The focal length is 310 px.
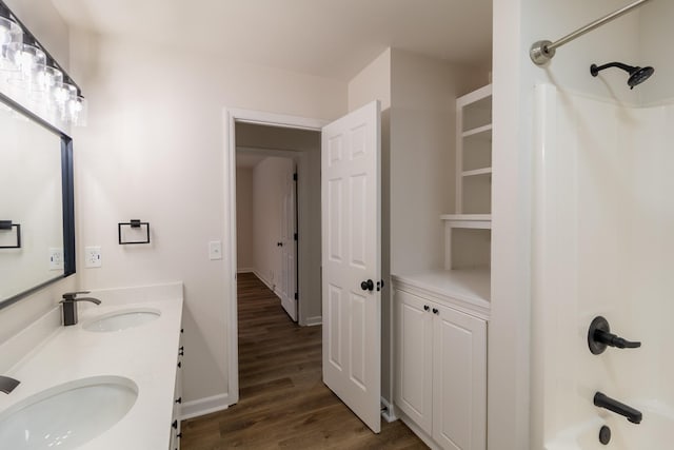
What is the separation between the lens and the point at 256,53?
2082mm

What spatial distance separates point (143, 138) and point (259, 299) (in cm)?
345

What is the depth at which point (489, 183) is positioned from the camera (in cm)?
238

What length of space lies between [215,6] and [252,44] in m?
0.38

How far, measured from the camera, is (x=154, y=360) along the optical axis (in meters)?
1.12

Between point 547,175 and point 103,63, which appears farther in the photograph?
point 103,63

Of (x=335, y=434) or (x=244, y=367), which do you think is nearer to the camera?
(x=335, y=434)

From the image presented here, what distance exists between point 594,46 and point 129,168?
2.52 m

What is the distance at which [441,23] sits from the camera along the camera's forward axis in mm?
1776

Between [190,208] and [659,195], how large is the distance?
2549 millimetres

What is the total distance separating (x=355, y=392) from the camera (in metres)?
2.10

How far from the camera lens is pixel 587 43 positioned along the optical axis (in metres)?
1.33

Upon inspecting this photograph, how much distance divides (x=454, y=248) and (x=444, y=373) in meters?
0.92

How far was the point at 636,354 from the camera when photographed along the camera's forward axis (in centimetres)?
144

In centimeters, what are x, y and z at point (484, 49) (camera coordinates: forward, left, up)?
(205, -98, 117)

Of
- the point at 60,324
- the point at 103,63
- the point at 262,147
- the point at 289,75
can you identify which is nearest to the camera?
the point at 60,324

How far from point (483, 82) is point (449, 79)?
370 millimetres

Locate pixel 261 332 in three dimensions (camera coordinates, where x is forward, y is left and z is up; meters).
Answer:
(3.59, 0.87, -1.25)

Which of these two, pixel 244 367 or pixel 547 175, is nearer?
pixel 547 175

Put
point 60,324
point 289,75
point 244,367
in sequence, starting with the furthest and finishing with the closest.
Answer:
point 244,367
point 289,75
point 60,324

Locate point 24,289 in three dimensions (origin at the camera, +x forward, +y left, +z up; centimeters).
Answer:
(125, 126, -26)

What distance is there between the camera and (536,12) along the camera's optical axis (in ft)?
4.02

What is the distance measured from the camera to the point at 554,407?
1.21 metres
